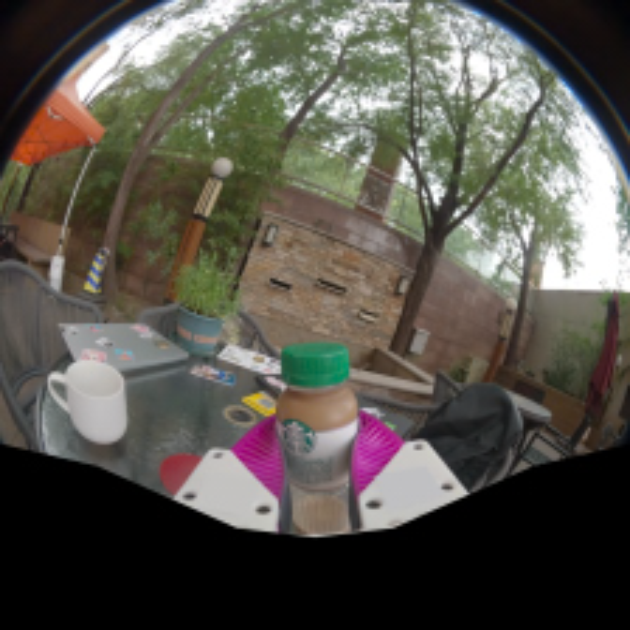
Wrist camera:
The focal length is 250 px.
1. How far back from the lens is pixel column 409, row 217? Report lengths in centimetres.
359.8
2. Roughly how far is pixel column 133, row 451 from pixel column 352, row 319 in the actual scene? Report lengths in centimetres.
360.9
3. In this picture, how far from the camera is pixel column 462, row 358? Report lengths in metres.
4.632
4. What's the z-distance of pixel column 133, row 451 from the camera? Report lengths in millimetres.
208
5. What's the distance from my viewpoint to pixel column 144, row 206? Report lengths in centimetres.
243.4
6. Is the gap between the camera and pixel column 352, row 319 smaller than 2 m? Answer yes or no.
No
